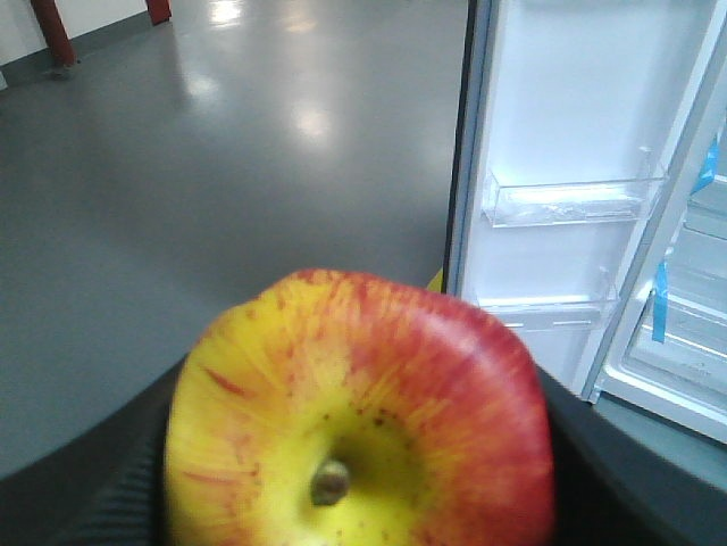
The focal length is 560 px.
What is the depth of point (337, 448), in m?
0.09
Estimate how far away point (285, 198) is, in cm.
222.6
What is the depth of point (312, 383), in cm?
8.6
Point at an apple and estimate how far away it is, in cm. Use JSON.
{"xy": [354, 408], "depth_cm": 8.6}
